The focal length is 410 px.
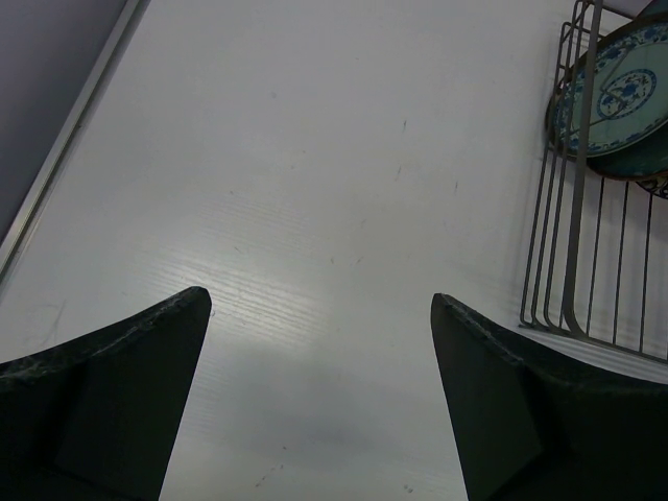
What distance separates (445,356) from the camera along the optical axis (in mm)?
129

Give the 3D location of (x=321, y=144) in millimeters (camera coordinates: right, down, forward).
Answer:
(-12, -111, 413)

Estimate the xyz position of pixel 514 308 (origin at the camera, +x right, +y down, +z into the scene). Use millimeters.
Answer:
(181, 54, 410)

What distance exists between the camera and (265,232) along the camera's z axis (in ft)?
1.271

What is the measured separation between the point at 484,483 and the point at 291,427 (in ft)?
0.944

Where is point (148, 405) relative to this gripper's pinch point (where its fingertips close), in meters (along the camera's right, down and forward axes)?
(-0.042, 0.022, -0.045)

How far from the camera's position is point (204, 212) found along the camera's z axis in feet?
1.253

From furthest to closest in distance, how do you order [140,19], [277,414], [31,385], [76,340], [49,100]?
[140,19] > [49,100] > [277,414] > [76,340] > [31,385]

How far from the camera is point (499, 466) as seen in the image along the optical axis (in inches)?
3.43

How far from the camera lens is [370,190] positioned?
0.411m

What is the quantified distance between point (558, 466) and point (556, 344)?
39.5 cm

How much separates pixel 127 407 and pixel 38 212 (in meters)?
0.352

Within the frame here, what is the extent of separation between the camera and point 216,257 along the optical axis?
1.233 ft

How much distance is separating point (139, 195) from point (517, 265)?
37.6 cm

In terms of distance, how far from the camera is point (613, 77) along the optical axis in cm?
41.4

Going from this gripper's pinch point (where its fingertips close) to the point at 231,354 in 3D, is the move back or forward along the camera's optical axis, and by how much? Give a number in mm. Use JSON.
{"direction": "forward", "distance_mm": 211}

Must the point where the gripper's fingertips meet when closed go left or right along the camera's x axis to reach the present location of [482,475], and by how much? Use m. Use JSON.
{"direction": "right", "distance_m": 0.041}

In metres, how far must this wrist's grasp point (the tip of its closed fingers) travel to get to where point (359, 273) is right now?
0.246

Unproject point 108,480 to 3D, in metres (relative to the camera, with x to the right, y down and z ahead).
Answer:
(-0.049, 0.049, 0.087)

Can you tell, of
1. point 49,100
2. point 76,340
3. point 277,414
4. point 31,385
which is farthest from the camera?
point 49,100

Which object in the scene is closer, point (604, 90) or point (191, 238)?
point (191, 238)

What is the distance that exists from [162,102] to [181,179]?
81 millimetres

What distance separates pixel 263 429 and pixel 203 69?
35.0 centimetres

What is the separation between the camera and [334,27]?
17.48 inches

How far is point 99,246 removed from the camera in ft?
1.188

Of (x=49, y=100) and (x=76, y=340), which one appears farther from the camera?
(x=49, y=100)
